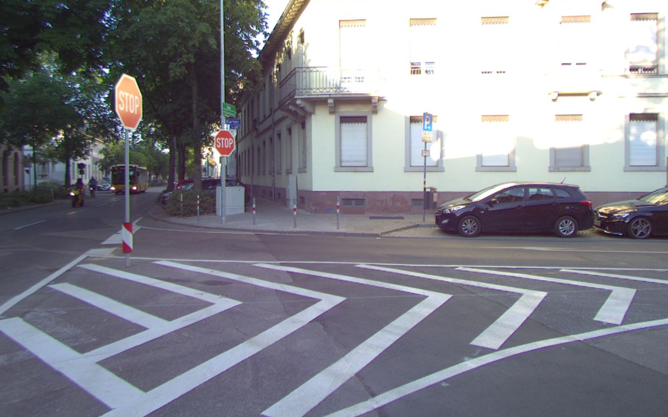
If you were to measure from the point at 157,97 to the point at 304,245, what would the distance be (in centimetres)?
2467

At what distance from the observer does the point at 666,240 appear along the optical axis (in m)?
12.0

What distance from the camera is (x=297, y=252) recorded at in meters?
9.65

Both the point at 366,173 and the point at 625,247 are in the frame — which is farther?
the point at 366,173

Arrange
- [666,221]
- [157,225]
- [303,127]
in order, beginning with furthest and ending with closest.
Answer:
[303,127]
[157,225]
[666,221]

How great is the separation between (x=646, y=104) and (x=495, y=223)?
8.83 meters

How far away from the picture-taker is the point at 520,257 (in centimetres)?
896

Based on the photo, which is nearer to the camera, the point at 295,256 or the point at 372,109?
the point at 295,256

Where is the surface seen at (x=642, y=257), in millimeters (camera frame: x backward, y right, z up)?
(-9077, 5986, -912)

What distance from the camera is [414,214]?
56.0 feet

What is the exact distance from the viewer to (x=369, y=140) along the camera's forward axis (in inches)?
696

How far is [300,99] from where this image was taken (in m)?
17.2

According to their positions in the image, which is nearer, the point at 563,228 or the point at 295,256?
the point at 295,256

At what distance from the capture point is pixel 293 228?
1410 cm

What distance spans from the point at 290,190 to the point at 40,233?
9.65 metres

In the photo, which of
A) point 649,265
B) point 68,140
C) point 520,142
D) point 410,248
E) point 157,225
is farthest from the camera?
point 68,140

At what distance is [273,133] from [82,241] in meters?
15.3

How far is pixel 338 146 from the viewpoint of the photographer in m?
17.8

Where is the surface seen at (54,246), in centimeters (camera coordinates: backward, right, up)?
(-1075, -641, -82)

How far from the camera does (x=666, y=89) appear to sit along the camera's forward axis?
16.6 m

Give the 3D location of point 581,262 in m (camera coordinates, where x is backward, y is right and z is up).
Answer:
(-8.44, 4.47, -0.93)

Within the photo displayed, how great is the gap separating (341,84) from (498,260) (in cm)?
1105

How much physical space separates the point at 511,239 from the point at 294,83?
40.5 feet
